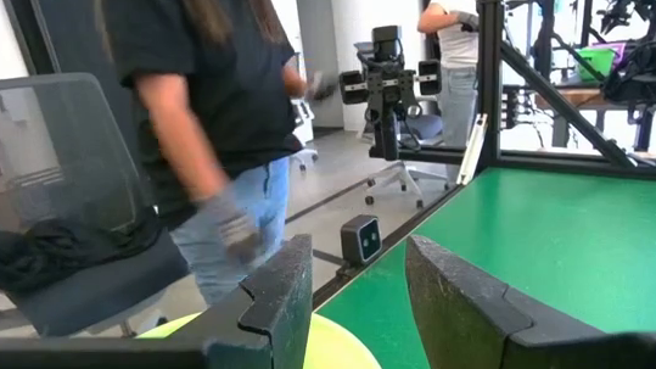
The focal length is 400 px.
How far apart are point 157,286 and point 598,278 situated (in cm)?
107.9

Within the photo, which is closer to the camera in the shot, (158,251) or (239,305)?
(239,305)

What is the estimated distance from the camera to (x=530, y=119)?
184.7 centimetres

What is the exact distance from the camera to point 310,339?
7.93 inches

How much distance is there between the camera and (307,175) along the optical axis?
392.5 centimetres

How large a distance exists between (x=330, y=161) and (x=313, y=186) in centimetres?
79.7

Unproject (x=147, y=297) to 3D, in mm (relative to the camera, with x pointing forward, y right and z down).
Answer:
(1119, -509, 320)

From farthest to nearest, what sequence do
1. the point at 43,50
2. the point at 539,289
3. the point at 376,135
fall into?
the point at 43,50 > the point at 376,135 > the point at 539,289

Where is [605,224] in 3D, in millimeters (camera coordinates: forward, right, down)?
(495, 352, 51)

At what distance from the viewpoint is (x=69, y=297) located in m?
1.02

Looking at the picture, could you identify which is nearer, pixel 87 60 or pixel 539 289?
pixel 539 289

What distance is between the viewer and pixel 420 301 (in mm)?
94

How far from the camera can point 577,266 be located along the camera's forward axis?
416mm

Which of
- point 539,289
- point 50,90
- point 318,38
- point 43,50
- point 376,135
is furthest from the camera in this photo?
point 318,38

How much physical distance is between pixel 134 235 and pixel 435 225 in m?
1.04

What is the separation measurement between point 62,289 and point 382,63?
1001 mm

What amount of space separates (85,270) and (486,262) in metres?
1.12

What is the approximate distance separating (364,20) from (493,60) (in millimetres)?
4216

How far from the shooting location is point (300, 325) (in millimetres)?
83

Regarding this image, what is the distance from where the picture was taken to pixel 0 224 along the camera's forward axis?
1.07 metres

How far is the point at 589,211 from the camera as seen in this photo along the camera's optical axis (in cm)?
53.8

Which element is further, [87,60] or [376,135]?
[87,60]

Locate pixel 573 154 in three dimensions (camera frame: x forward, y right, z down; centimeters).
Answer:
(74.5, 46.7, -5.8)
